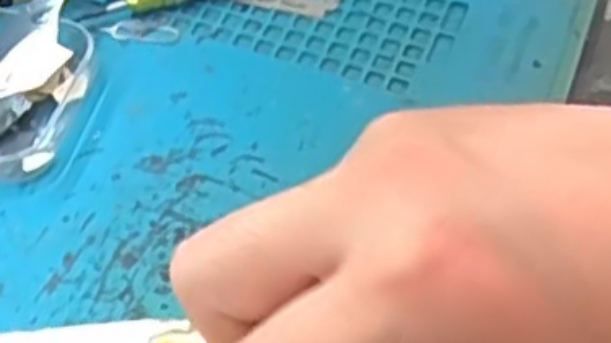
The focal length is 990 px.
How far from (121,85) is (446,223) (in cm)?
17.2

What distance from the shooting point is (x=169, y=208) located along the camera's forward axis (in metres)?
0.301

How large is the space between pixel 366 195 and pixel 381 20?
16.2 centimetres

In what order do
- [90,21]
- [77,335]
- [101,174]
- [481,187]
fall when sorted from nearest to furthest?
[481,187] → [77,335] → [101,174] → [90,21]

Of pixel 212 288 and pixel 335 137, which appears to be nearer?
pixel 212 288

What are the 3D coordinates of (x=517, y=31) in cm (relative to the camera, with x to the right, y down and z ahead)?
(7.1, -4.8, 34.3)

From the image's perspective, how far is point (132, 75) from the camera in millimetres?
330

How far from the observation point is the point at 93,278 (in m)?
0.286

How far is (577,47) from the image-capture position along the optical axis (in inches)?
13.31

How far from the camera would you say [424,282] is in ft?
0.592

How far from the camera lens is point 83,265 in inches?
11.34

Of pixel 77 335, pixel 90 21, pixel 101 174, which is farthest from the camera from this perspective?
pixel 90 21

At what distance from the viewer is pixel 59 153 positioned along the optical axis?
0.312 m

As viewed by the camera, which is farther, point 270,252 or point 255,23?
point 255,23

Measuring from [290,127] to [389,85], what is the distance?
0.038 m

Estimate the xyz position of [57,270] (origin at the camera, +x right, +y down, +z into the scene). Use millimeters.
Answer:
(-73, 29, 287)

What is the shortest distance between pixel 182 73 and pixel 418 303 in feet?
0.565

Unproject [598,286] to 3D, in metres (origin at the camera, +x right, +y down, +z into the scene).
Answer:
(0.052, 0.020, 0.187)

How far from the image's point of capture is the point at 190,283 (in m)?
0.213

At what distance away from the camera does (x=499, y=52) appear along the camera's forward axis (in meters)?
0.338

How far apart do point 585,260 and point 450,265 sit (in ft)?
0.084

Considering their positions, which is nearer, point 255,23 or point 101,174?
point 101,174

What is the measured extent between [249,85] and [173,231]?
61mm
